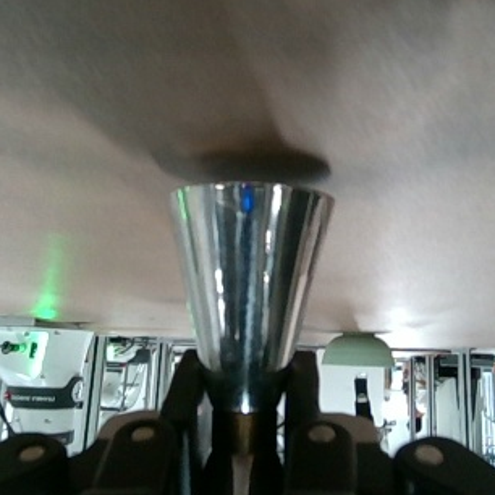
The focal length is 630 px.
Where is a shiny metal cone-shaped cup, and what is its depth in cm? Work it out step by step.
Pixel: (246, 235)
Edge pixels: (253, 183), (253, 411)
Size in pixels = 411 - 183 = 228 px
Physical size ~ 5.0 cm
Depth = focal length * physical size / size in pixels = 630 * 5.0 / 228 = 13.8 cm
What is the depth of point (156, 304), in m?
0.60
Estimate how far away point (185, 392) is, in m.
0.14
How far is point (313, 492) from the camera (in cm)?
9.4
